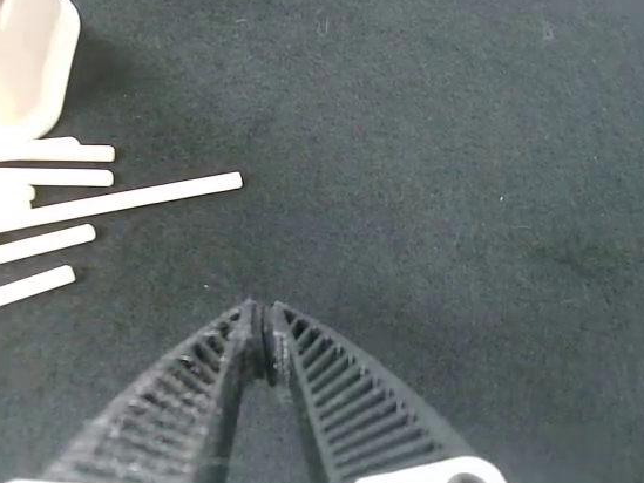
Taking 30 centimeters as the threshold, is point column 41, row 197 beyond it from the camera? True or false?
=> False.
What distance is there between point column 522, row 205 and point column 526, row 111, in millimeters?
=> Straight-line distance, point column 522, row 205 to point column 526, row 111: 43 millimeters.
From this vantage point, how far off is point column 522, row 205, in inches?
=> Along the camera's viewing axis, point column 522, row 205 is 8.0 inches out.
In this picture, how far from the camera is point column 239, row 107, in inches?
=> Point column 239, row 107 lies at roughly 8.0 inches from the camera.
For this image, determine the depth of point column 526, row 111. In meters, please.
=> Point column 526, row 111 lies at roughly 0.220 meters from the camera.
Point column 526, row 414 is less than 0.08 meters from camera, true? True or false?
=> False.
